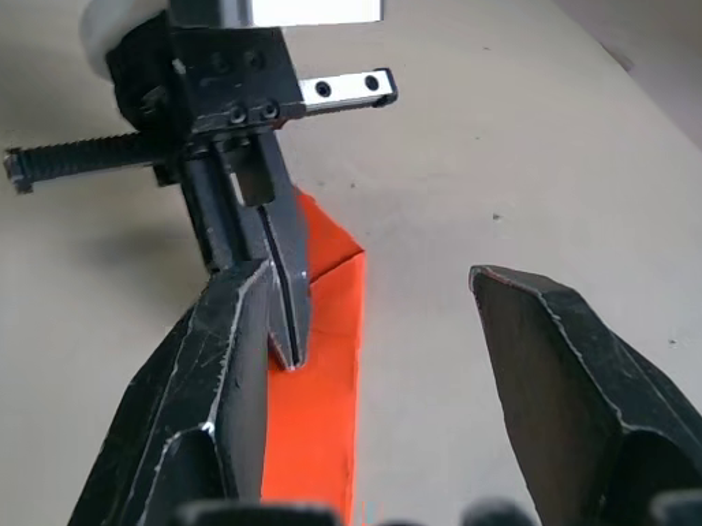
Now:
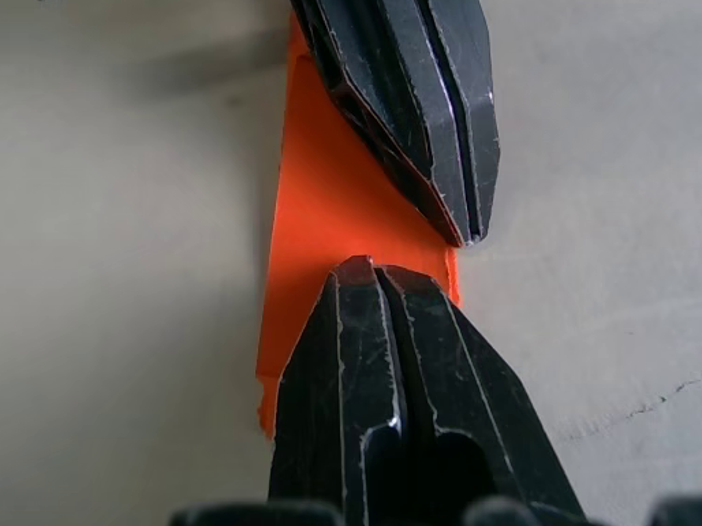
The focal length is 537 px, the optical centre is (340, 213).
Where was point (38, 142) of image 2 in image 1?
[56, 348]
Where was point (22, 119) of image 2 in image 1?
[47, 328]
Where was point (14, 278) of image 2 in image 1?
[21, 456]
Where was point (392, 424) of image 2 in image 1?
on the gripper
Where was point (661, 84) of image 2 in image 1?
hidden
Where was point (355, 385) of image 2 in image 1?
on the gripper
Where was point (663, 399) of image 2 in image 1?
out of view
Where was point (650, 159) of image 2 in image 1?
[495, 401]
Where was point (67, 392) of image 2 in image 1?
out of view
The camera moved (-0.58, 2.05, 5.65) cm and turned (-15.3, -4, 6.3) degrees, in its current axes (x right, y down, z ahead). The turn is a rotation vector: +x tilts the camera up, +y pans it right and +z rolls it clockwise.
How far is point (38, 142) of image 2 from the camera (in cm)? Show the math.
Match in image 1: (56, 348)
Lens distortion: small
With the camera's turn undone = (56, 348) rotated by (15.3, 4, -6.3) degrees = (119, 226)
Parallax in y = 226 - 142 = 84 px
Pixels from centre = 226 - 213 = 13 px
Depth = (focal length · move down - pixels from centre · move ahead) / parallax = (537 · 2.05 - 13 · 5.65) / 84 = (1100.85 - 73.45) / 84 = 1027.4 / 84 = 12.2 cm
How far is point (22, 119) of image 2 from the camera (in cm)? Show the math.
Match in image 1: (47, 328)
Lens distortion: small
With the camera's turn undone = (47, 328) rotated by (15.3, 4, -6.3) degrees = (107, 209)
Parallax in y = 209 - 119 = 90 px
Pixels from centre = 209 - 213 = -4 px
Depth = (focal length · move down - pixels from centre · move ahead) / parallax = (537 · 2.05 - (-4) · 5.65) / 90 = (1100.85 - (-22.6)) / 90 = 1123.45 / 90 = 12.5 cm
